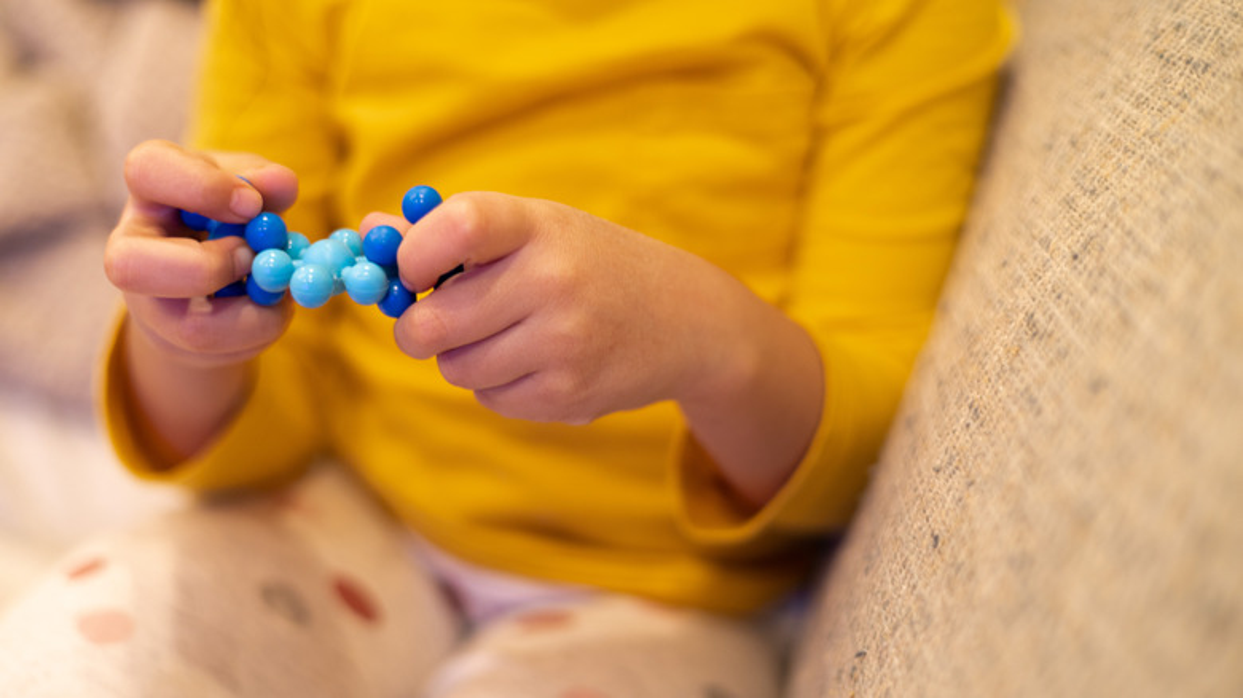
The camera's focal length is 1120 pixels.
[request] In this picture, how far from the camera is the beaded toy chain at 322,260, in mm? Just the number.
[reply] 269
